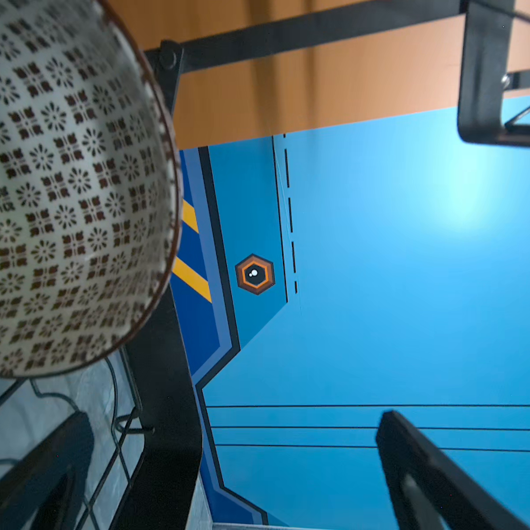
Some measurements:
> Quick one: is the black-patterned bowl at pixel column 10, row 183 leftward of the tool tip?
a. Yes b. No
a.
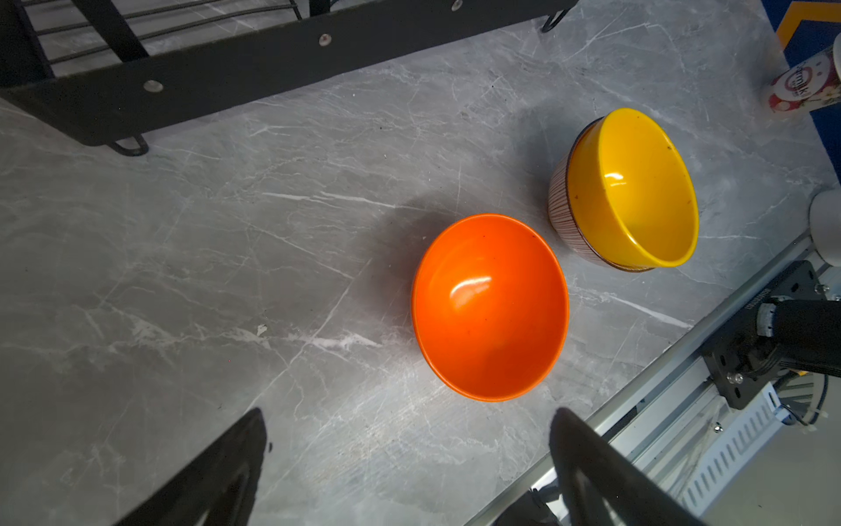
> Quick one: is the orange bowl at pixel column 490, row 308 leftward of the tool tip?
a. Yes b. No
b.
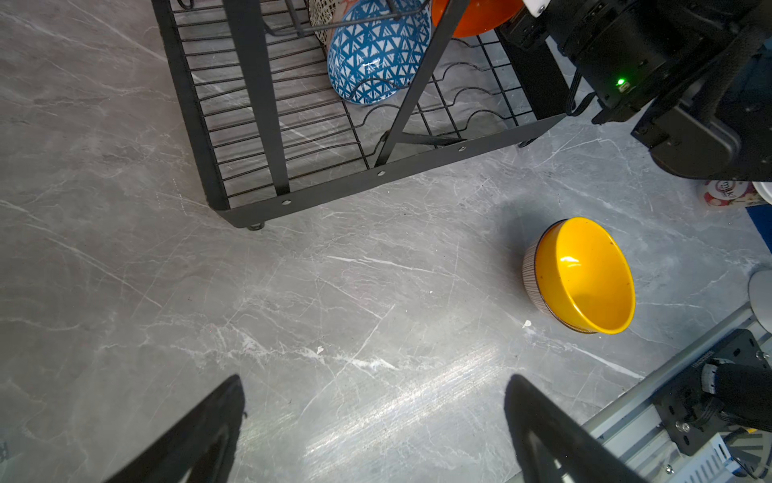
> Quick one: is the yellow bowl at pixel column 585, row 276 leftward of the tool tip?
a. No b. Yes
a.
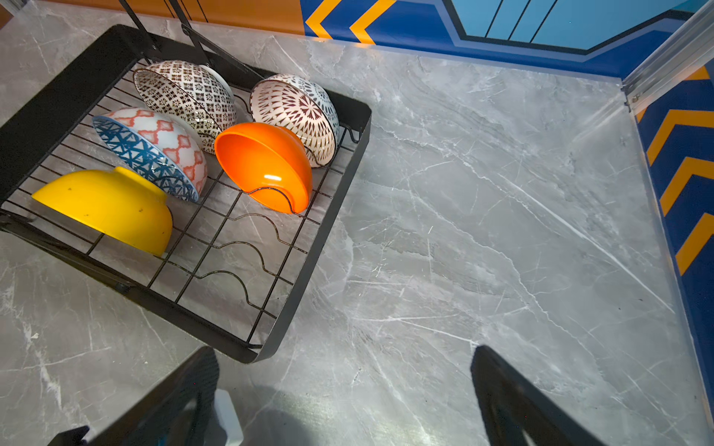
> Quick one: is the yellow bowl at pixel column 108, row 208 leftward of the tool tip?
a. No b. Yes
b.
